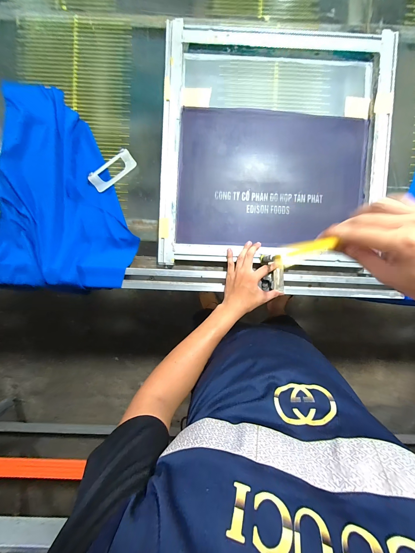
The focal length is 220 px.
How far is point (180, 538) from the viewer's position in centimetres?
16.0

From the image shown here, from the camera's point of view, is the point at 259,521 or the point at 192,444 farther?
the point at 192,444

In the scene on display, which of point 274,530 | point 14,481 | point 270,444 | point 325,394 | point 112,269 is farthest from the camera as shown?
point 14,481

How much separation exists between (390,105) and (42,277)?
936mm

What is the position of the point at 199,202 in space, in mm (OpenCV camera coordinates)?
(-20, -187, 561)

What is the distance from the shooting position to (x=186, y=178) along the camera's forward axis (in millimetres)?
554

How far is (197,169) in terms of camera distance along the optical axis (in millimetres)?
555

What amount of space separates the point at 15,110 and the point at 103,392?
1.519 meters

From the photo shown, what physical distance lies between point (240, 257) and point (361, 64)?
22.90 inches

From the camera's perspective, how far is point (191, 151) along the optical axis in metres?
0.549

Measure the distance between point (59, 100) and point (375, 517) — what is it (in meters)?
0.860

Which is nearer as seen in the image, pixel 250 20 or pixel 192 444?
pixel 192 444

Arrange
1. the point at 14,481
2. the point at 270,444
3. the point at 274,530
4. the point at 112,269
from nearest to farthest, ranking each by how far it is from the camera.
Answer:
1. the point at 274,530
2. the point at 270,444
3. the point at 112,269
4. the point at 14,481

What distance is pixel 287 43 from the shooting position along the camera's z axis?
0.538 metres

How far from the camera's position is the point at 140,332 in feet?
4.868

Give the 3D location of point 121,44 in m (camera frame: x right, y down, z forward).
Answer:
(-0.214, -0.578, 0.548)

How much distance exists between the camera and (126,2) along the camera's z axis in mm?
546

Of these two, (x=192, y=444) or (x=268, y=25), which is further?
(x=268, y=25)

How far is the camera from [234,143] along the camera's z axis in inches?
21.89

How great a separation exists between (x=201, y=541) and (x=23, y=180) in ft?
2.419

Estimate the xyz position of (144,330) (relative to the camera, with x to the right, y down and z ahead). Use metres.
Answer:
(-0.422, 0.365, 1.485)

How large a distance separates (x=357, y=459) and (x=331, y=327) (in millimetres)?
1207

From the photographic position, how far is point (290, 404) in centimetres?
26.8
